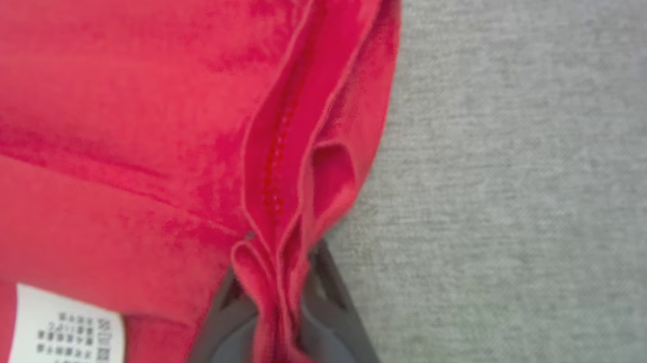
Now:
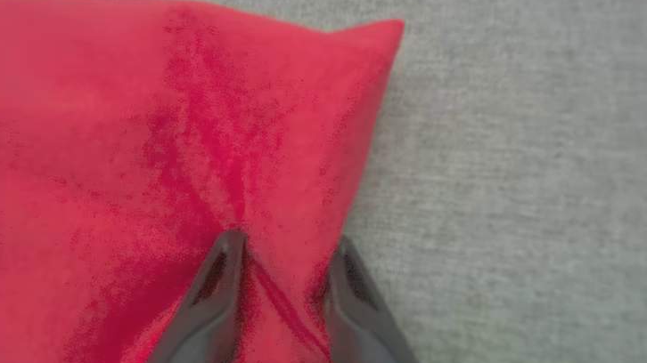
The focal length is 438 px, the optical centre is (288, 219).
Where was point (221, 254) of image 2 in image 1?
moved
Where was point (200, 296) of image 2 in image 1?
on the gripper
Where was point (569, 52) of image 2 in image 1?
out of view
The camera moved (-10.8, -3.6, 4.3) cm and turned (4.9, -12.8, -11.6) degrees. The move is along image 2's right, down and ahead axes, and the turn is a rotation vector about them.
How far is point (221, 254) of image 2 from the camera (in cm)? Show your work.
Match in image 1: it moved, so can't triangulate
Depth by eye ≈ 9.1 cm
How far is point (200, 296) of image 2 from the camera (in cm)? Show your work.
Match in image 1: it moves with the camera, so can't triangulate
Depth by eye ≈ 8.2 cm
